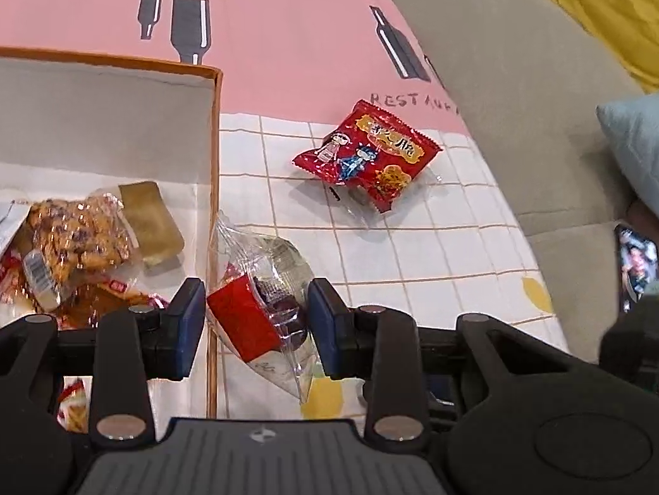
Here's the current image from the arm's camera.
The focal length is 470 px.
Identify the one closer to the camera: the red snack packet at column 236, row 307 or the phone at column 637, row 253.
the red snack packet
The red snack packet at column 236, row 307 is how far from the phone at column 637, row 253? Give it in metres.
0.536 metres
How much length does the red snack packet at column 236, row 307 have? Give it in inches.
1.0 inches
